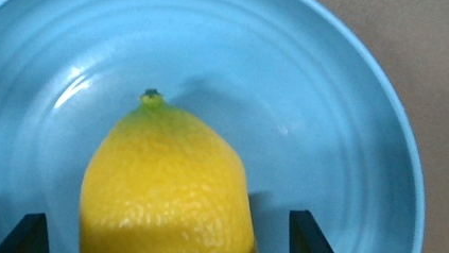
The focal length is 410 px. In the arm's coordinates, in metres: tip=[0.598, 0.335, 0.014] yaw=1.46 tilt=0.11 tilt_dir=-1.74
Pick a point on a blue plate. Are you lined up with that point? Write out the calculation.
Blue plate: pixel (14, 87)
Spot straight below the gripper: (169, 217)
Gap right in the image ≈ -0.064 m
Gap up in the image ≈ 0.051 m
Image right, in the arm's axes = (cos(yaw), sin(yaw)) = (cos(1.46), sin(1.46)) = (0.111, 0.994)
Image up, in the arm's axes = (-sin(yaw), cos(yaw)) = (-0.994, 0.111)
Move = gap right * image right + gap up * image up = -0.064 * (0.111, 0.994) + 0.051 * (-0.994, 0.111) = (-0.058, -0.058) m
Goal = tip + move = (0.598, 0.335) + (-0.058, -0.058) = (0.540, 0.277) m
Length of the move = sqrt((-0.058)^2 + (-0.058)^2) = 0.082 m
Lined up (within 0.02 m)? 0.082 >= 0.02, so no
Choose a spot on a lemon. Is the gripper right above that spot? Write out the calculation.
Lemon: pixel (170, 220)
Spot straight below the gripper: (169, 217)
Gap right in the image ≈ 0.008 m
Gap up in the image ≈ 0.021 m
Image right, in the arm's axes = (cos(yaw), sin(yaw)) = (cos(1.46), sin(1.46)) = (0.111, 0.994)
Image up, in the arm's axes = (-sin(yaw), cos(yaw)) = (-0.994, 0.111)
Move = gap right * image right + gap up * image up = 0.008 * (0.111, 0.994) + 0.021 * (-0.994, 0.111) = (-0.020, 0.010) m
Goal = tip + move = (0.598, 0.335) + (-0.020, 0.010) = (0.578, 0.345) m
Length of the move = sqrt((-0.020)^2 + 0.010^2) = 0.022 m
Lined up (within 0.02 m)? 0.022 >= 0.02, so no
